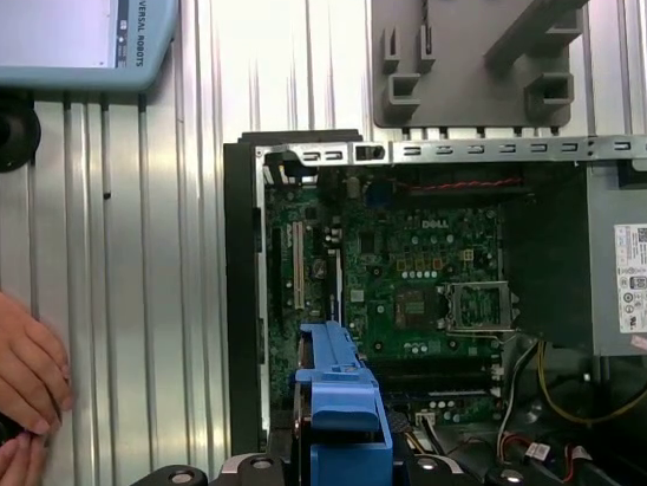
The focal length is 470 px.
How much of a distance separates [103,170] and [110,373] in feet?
0.705

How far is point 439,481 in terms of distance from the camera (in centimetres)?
10.9

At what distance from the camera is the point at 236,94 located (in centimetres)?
49.7

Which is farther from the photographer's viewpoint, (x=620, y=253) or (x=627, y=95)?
(x=627, y=95)

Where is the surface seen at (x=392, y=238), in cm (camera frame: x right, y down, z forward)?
(7.0, -0.5, 48.1)

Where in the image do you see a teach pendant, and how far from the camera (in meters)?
[61, 24], 0.464 meters

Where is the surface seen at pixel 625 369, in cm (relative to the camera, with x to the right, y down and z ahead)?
(29.1, 12.2, 45.6)

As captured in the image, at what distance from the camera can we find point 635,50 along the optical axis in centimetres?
51.1

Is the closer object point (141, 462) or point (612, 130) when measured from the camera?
point (141, 462)

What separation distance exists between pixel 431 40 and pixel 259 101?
0.628 feet

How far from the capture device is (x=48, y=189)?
0.487 m

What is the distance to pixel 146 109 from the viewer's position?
1.624 feet

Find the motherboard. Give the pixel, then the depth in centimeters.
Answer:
(426, 284), 47.8 centimeters

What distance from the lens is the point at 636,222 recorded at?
34.5 centimetres

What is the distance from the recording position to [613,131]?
506 mm

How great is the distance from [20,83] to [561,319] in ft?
1.811

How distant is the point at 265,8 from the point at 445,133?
0.235 m

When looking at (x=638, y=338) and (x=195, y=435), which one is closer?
(x=638, y=338)

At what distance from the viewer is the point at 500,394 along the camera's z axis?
473mm
